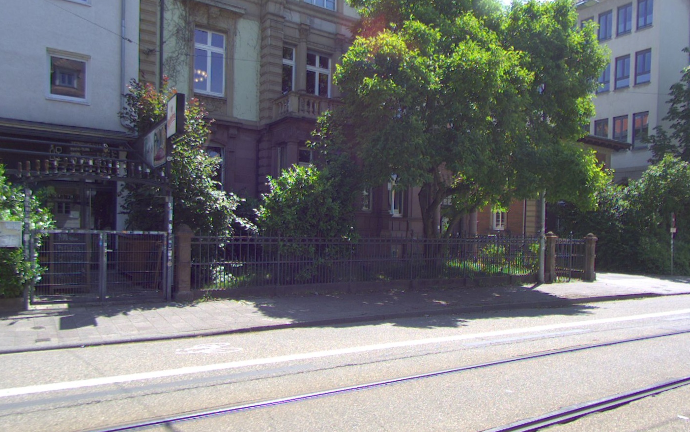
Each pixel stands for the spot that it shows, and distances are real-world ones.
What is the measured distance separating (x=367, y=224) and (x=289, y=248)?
7054 mm

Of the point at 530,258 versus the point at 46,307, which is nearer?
the point at 46,307

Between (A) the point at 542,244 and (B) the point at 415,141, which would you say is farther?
(A) the point at 542,244

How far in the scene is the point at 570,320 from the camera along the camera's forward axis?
959 centimetres

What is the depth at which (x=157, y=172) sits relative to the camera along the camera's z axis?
9.86 meters

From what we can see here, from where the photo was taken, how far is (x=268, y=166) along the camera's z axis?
17405mm

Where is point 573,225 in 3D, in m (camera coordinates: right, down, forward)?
(11.96, 0.49, 26.47)

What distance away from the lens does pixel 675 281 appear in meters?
19.4

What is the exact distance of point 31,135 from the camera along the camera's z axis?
13190 mm

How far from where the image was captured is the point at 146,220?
12.1 meters

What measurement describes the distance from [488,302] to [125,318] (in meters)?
8.31

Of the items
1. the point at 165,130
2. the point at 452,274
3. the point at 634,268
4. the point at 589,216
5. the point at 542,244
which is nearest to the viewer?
the point at 165,130

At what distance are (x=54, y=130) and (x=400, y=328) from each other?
11394mm

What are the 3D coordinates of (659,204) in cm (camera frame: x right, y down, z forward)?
(1504, -48, 2456)

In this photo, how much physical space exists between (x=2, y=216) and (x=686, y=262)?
89.6 feet

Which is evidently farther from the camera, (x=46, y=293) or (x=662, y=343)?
(x=46, y=293)

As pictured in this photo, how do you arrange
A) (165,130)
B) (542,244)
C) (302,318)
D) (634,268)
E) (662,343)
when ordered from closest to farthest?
(662,343) → (302,318) → (165,130) → (542,244) → (634,268)

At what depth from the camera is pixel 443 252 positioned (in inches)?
697

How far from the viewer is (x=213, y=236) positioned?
431 inches

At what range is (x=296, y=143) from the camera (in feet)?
55.4

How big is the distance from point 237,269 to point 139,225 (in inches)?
124

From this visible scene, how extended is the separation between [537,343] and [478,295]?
5903 millimetres

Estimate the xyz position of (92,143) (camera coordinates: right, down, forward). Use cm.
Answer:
(-776, -215, 1439)
